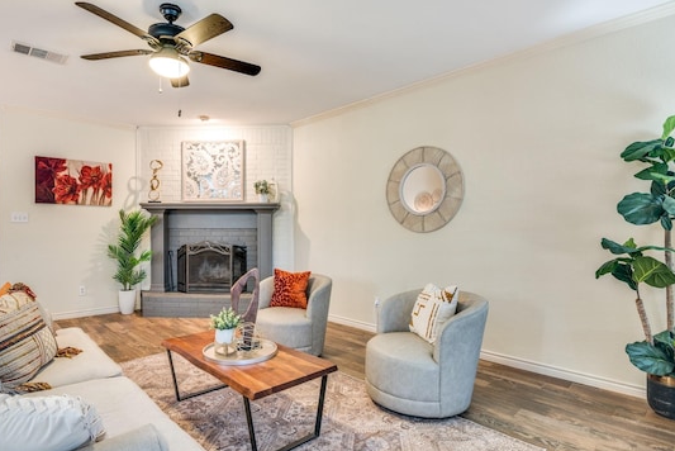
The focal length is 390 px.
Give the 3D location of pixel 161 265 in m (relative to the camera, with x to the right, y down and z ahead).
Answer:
(-2.47, 0.56, 5.29)

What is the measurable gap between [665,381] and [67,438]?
3261 millimetres

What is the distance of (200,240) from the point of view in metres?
5.46

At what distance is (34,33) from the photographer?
2.82 m

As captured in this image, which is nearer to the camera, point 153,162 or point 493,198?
point 493,198

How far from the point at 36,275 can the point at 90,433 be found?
15.5ft

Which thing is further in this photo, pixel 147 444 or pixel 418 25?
pixel 418 25

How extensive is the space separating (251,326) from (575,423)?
2103mm

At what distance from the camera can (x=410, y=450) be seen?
2131mm

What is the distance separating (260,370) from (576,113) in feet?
9.86

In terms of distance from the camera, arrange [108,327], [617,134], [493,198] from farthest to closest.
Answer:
1. [108,327]
2. [493,198]
3. [617,134]

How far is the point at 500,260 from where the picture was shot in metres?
3.53

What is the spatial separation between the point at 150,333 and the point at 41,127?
298cm

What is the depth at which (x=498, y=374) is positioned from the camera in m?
3.29

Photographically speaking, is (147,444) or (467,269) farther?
(467,269)

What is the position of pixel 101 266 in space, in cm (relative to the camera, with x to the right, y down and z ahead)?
(-326, 57, 516)

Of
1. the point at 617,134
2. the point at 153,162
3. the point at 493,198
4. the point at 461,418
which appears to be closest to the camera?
the point at 461,418

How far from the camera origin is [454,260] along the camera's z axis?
3828mm

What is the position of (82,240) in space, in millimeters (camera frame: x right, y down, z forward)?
(-3425, 196, 5006)

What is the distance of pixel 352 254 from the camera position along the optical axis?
4791 mm

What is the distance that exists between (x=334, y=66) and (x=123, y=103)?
2649 millimetres

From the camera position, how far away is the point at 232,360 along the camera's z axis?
87.1 inches

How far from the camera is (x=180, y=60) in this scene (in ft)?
8.72
